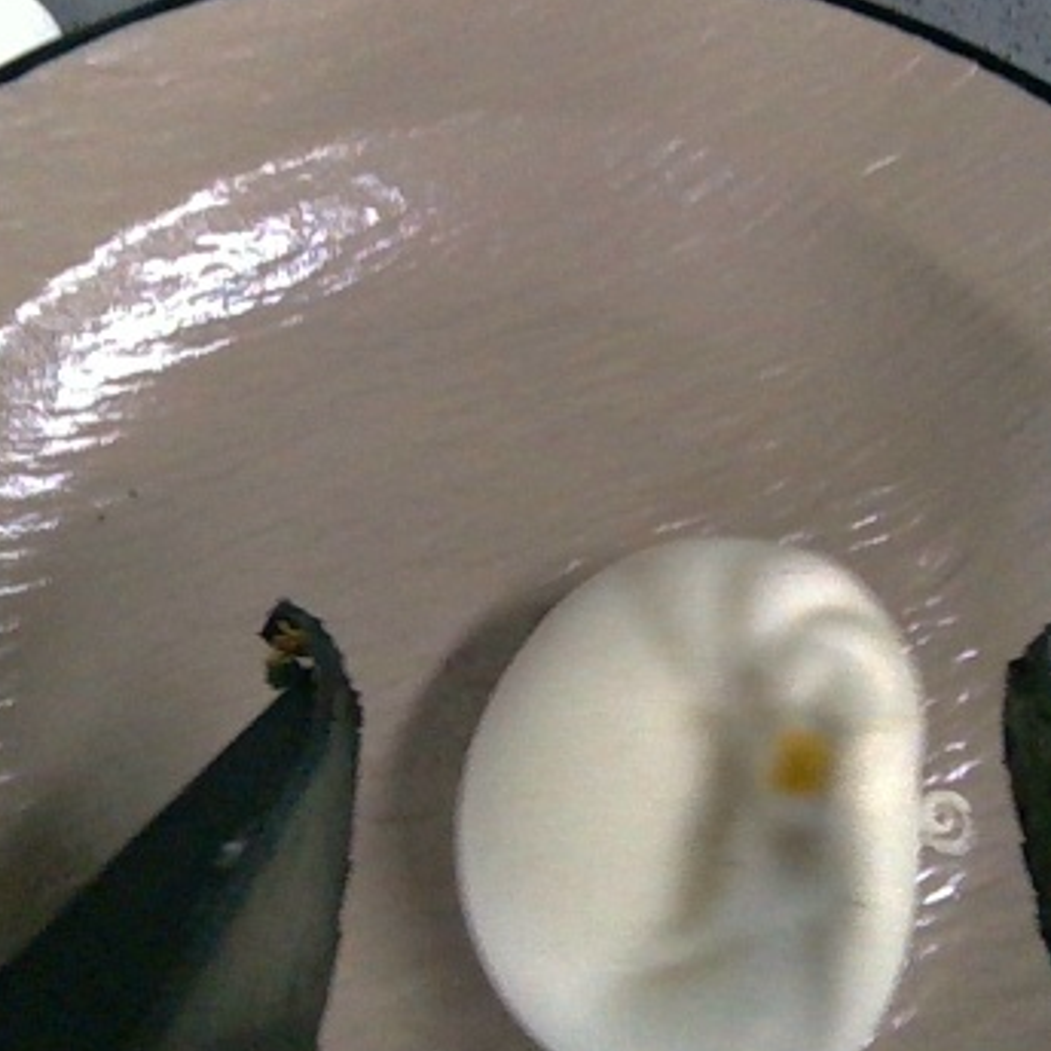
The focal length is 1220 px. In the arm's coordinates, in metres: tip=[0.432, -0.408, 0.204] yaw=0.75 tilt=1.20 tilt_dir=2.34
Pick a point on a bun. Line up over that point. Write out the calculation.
Bun: pixel (685, 820)
Where the gripper would land: (656, 787)
Error right in the image ≈ 0.003 m
Error up in the image ≈ -0.004 m
Image right, in the arm's axes = (cos(yaw), sin(yaw)) = (cos(0.75), sin(0.75)) = (0.732, 0.682)
Image up, in the arm's axes = (-sin(yaw), cos(yaw)) = (-0.682, 0.732)
Move = error right · image right + error up · image up = 0.003 · (0.732, 0.682) + (-0.004) · (-0.682, 0.732) = (0.005, -0.001) m
New position = tip + move = (0.432, -0.408) + (0.005, -0.001) = (0.437, -0.409) m
Distance to move = √(0.005² + (-0.001)²) = 0.005 m
Lined up before the move (within 0.02 m)? 0.005 < 0.02, so yes
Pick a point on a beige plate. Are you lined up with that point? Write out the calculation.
Beige plate: pixel (496, 242)
Where the gripper would land: (656, 787)
Error right in the image ≈ -0.019 m
Error up in the image ≈ 0.091 m
Image right, in the arm's axes = (cos(yaw), sin(yaw)) = (cos(0.75), sin(0.75)) = (0.732, 0.682)
Image up, in the arm's axes = (-sin(yaw), cos(yaw)) = (-0.682, 0.732)
Move = error right · image right + error up · image up = -0.019 · (0.732, 0.682) + 0.091 · (-0.682, 0.732) = (-0.076, 0.054) m
New position = tip + move = (0.432, -0.408) + (-0.076, 0.054) = (0.356, -0.354) m
Distance to move = √((-0.076)² + 0.054²) = 0.093 m
Lined up (within 0.02 m)? 0.093 ≥ 0.02, so no
